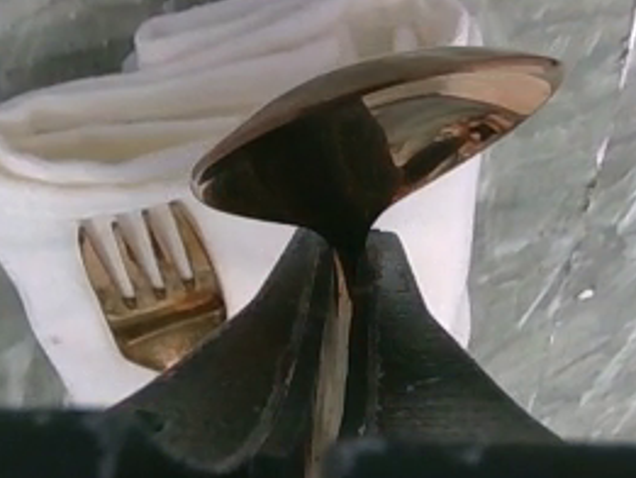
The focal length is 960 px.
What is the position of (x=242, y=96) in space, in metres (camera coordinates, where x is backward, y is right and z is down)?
(-0.164, -0.013, -0.025)

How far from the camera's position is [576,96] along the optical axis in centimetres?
22.4

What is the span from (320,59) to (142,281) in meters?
0.055

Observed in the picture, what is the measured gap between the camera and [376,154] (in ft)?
0.392

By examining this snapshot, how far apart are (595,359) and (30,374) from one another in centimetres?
17.9

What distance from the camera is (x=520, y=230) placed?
0.251 meters

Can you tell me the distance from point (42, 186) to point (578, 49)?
124mm

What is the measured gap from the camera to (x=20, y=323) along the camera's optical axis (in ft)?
0.683

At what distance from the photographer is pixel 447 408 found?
80mm

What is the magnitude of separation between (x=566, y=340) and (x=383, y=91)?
201 mm

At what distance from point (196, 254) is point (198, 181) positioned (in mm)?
62

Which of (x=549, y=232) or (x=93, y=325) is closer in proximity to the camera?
(x=93, y=325)

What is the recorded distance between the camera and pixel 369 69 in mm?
115

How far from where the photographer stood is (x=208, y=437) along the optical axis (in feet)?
0.237

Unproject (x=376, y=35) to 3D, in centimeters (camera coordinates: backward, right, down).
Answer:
(-17.1, 1.1, -3.7)

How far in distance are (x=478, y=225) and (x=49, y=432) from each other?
0.214m

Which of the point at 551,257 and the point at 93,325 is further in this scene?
the point at 551,257

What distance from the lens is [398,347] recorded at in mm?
95

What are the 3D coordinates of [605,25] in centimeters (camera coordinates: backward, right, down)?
(-21.2, 6.6, -4.9)

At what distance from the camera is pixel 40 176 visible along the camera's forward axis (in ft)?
0.510
